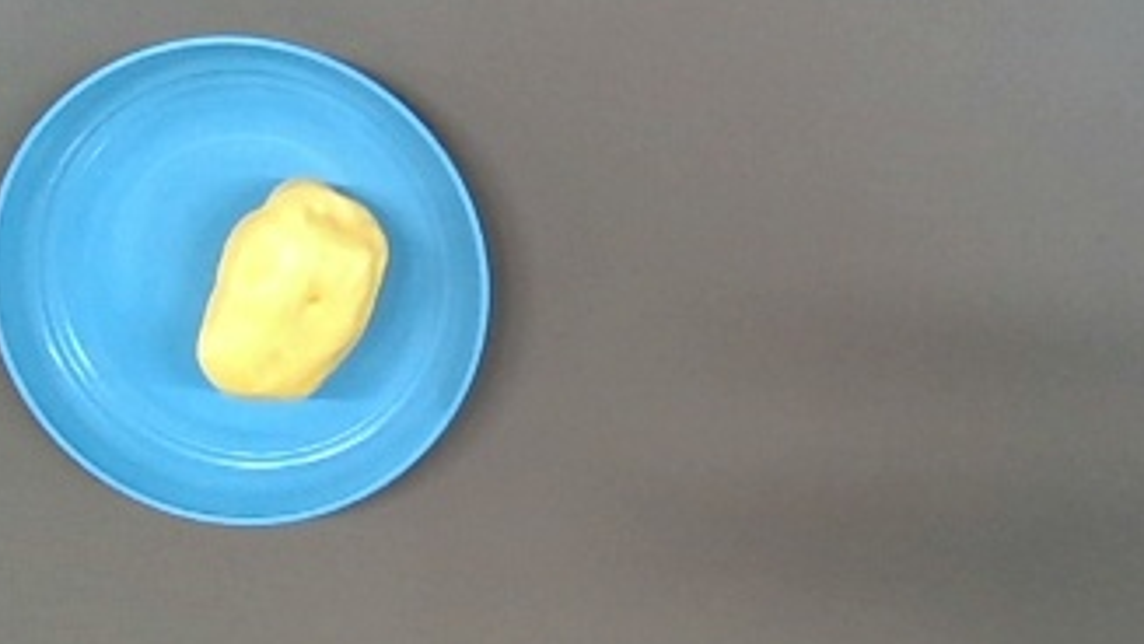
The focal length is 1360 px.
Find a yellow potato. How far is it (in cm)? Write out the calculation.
Position in the image: (306, 257)
Edge pixels: (262, 396), (328, 186)
Size in pixels = √((328 - 262)² + (396 - 186)²) = 220 px
True size ≈ 8.4 cm
Depth = focal length · true size / size in pixels = 1360 · 8.4 / 220 = 51.9 cm
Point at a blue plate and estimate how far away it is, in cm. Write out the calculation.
Position in the image: (127, 187)
Edge pixels: (237, 36), (237, 523)
Size in pixels = 523 - 36 = 487 px
True size ≈ 19.9 cm
Depth = focal length · true size / size in pixels = 1360 · 19.9 / 487 = 55.6 cm
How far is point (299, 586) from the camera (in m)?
0.588
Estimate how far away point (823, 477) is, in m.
0.580
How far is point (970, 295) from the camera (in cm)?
56.5
